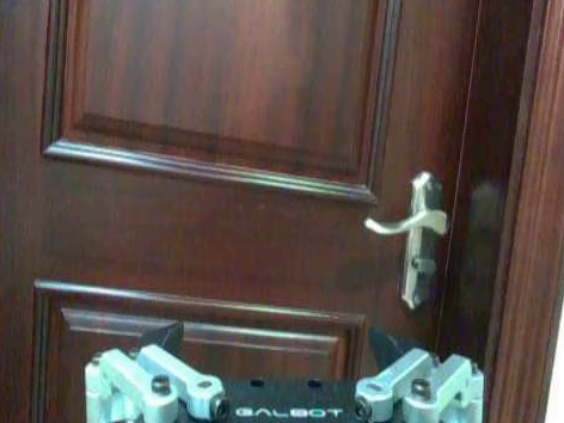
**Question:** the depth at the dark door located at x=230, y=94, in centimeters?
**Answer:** 52.9 centimeters

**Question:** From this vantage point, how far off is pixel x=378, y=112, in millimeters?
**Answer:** 565 millimeters

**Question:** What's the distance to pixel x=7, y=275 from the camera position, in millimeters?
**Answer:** 505 millimeters

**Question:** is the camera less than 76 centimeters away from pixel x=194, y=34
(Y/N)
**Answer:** Y

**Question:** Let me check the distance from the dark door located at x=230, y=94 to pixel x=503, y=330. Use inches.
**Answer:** 16.2 inches

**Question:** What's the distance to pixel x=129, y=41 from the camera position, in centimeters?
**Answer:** 50.3 centimeters

